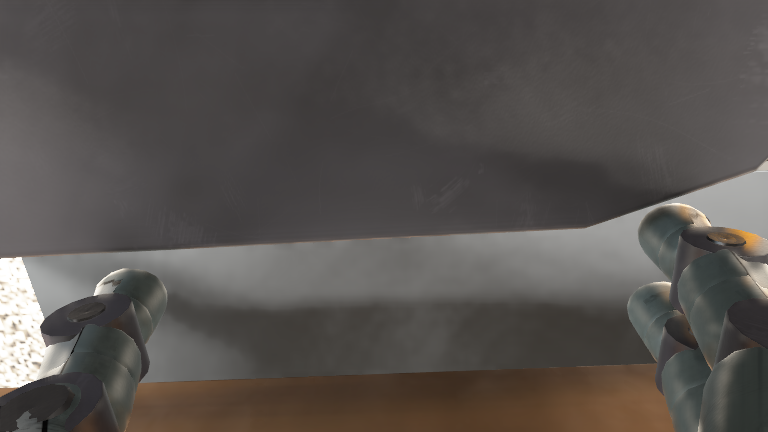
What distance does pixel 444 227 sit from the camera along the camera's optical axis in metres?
0.11

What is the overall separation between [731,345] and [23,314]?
1.46m

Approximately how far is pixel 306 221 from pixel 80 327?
0.05 meters

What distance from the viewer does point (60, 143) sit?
0.355 feet

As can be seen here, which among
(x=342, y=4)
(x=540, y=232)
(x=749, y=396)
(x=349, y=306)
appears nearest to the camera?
(x=749, y=396)

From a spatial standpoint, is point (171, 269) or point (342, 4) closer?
point (342, 4)

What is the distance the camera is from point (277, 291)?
724mm

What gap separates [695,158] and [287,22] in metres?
0.10

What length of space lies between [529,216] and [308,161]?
0.184ft

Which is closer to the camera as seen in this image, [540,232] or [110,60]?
[110,60]

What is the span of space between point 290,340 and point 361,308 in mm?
135

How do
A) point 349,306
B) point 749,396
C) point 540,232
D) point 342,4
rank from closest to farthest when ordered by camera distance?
point 749,396
point 342,4
point 540,232
point 349,306

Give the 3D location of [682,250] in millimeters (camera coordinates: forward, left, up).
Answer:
(96, -64, -7)

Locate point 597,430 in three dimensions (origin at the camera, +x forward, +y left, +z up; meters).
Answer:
(0.162, -0.077, -0.077)

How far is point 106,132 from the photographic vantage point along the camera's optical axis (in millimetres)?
107

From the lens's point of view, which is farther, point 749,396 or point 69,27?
point 69,27

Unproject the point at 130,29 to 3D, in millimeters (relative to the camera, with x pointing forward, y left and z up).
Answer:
(99, 55, 41)

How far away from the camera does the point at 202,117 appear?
0.10 m

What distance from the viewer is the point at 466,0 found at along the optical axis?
95 millimetres

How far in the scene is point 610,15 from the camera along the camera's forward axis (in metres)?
0.10

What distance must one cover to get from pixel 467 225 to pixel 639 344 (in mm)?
771

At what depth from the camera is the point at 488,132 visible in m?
0.10

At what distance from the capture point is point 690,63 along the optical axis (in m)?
0.10
